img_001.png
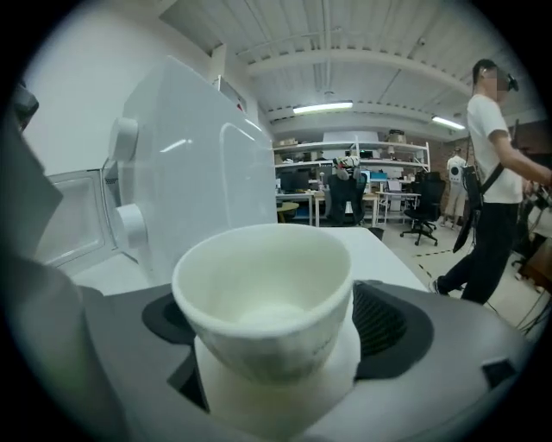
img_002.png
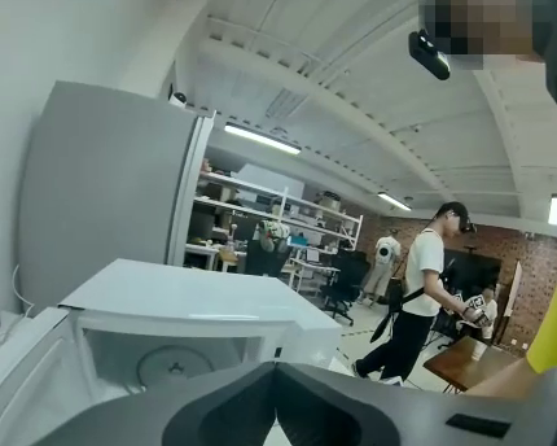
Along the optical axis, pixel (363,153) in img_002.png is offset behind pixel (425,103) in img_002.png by 1.6 m.
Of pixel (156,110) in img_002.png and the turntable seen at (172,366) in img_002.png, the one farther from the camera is pixel (156,110) in img_002.png.
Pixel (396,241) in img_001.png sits 1.8 m from the camera.
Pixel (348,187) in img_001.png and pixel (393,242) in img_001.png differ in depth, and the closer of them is pixel (348,187) in img_001.png.
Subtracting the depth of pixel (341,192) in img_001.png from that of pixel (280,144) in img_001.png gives 1.2 m.
